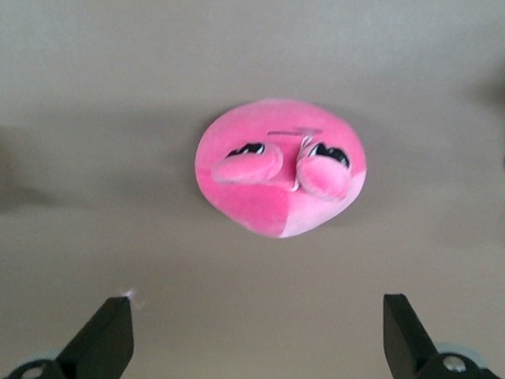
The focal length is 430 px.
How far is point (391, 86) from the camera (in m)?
0.53
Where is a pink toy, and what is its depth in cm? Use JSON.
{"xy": [280, 162], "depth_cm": 36.6}
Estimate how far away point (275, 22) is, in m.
0.52
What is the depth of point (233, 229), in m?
0.57
